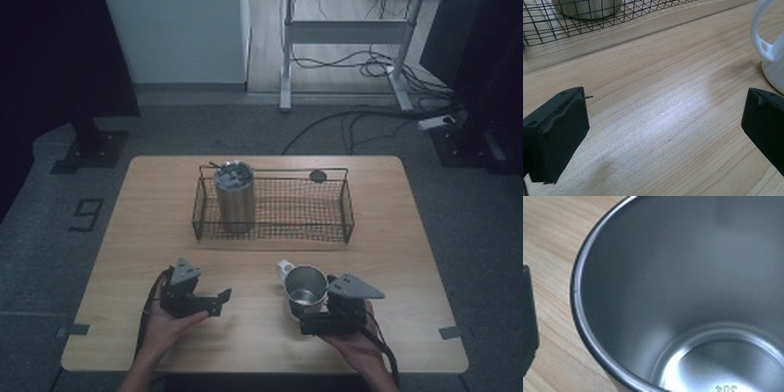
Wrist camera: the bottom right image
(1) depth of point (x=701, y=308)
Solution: About 15.9 cm
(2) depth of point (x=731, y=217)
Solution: About 13.4 cm
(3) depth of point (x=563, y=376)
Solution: About 20.3 cm
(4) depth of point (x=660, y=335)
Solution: About 15.6 cm
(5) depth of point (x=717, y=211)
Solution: About 13.2 cm
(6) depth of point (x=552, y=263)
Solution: About 25.7 cm
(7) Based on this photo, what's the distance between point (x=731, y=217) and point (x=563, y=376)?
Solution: About 12.6 cm
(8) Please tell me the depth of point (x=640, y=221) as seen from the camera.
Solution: About 11.7 cm
